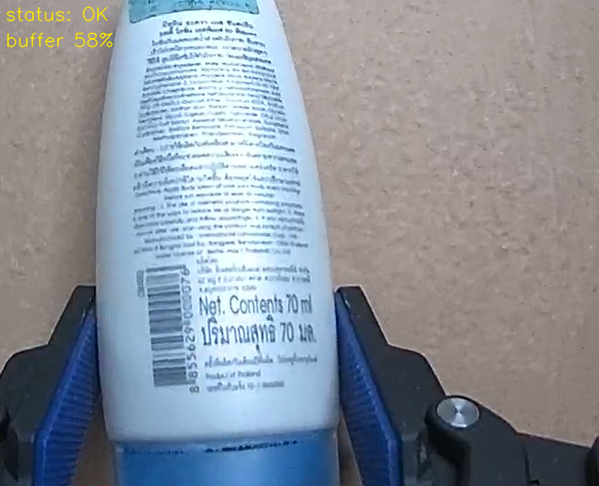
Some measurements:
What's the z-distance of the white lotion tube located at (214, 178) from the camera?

10.4 cm.

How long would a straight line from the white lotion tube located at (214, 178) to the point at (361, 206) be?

4.7 cm.

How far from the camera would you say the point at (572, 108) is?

15.5 cm.

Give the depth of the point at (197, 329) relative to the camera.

9.7 cm.

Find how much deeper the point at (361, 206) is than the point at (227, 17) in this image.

2.2 cm.

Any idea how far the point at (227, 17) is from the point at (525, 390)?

11.4 cm.

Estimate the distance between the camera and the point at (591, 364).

13.7 cm.

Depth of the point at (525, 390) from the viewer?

13.4 cm.

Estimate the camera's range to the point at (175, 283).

9.9 cm.

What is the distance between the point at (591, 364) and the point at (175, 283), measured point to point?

11.0 cm.

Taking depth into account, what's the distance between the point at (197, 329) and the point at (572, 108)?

12.6 cm.

